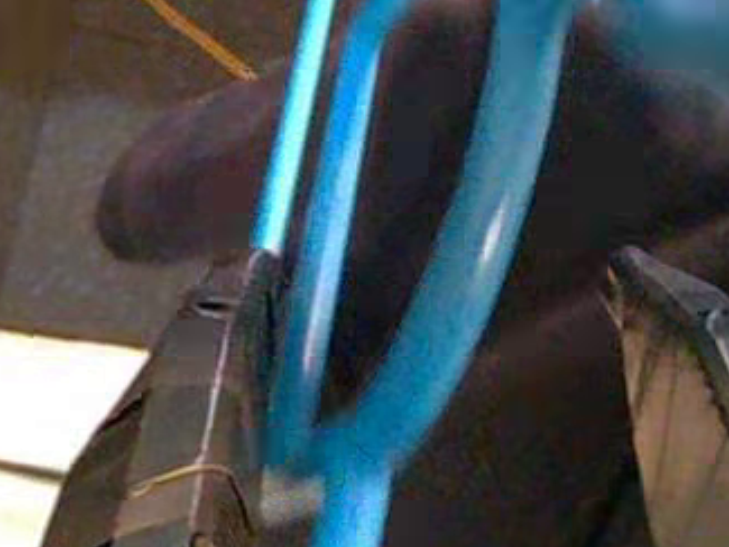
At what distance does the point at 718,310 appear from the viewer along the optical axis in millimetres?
90

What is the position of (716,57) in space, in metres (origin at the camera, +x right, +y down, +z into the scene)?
(0.027, -0.016, 0.068)

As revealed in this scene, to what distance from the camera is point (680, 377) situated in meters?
0.090

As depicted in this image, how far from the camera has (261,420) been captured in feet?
0.318

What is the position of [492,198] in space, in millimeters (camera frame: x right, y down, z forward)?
(13, -8, 91)

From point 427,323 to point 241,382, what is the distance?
0.067ft

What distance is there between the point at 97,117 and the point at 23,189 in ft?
0.445

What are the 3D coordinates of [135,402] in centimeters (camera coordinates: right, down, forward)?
(-2.0, 1.1, 7.9)

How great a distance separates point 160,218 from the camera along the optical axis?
0.336m

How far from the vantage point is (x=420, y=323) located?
93 mm

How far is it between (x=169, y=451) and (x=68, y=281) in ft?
3.058

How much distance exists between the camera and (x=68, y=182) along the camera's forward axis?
1.013m

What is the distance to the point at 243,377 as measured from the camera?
8.4 centimetres

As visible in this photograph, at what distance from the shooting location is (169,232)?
33.6cm

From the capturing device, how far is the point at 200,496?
7.0 cm

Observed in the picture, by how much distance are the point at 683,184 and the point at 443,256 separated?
4.48 inches

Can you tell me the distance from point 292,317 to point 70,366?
33.71 inches
